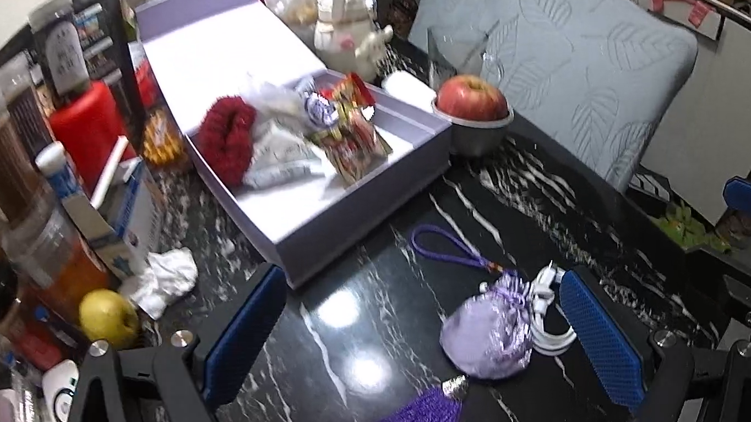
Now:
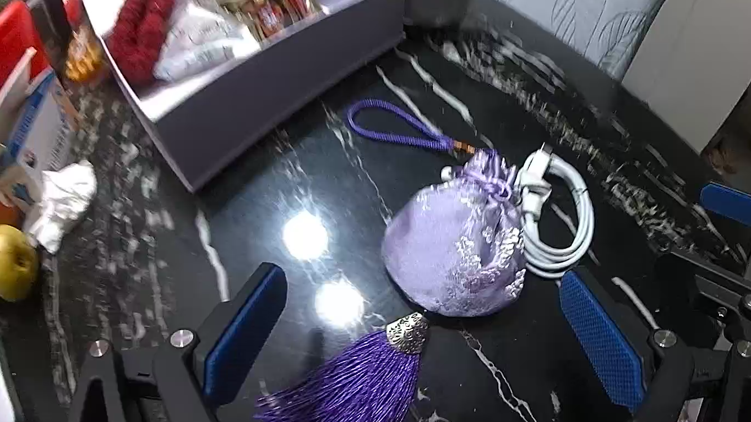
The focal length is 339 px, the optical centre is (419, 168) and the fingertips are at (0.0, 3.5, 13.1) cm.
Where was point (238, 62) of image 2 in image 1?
[330, 199]
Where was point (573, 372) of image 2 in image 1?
[562, 416]
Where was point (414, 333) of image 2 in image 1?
[460, 388]
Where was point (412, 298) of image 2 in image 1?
[459, 367]
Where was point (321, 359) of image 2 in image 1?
[398, 405]
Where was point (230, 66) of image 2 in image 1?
[326, 204]
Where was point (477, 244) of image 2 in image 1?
[501, 335]
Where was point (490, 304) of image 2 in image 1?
[508, 371]
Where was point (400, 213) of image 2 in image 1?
[452, 315]
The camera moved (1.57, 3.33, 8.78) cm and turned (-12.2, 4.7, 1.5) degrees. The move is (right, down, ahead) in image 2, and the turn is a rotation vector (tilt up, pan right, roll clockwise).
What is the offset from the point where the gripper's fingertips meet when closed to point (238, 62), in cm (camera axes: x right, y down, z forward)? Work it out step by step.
Same point in image 1: (330, 199)
Lens distortion: too large to triangulate
Estimated depth ≈ 16.5 cm
Right of the camera ≈ -10.3 cm
Down from the camera ≈ -6.0 cm
Offset = (right, down, depth) − fingertips = (-10.3, -6.0, 16.5) − (0.0, 3.5, 13.1) = (-10.3, -9.5, 3.4) cm
Between the fingers? no
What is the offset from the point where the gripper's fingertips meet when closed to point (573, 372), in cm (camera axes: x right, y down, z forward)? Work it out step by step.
Same point in image 1: (562, 416)
Lens distortion: too large to triangulate
Estimated depth ≈ 12.8 cm
Right of the camera ≈ 7.4 cm
Down from the camera ≈ 9.7 cm
Offset = (right, down, depth) − fingertips = (7.4, 9.7, 12.8) − (0.0, 3.5, 13.1) = (7.4, 6.2, -0.3) cm
Between the fingers? no
